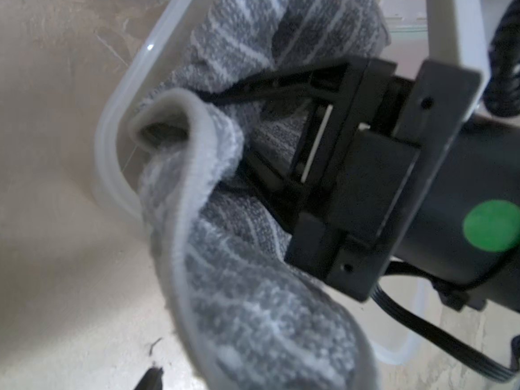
If the gripper moved right, as seen from its wrist camera, would that carry it toward the green seal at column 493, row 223?
=> yes
If the camera had to face the green seal squarely, which way would it rotate, left or right?
=> right
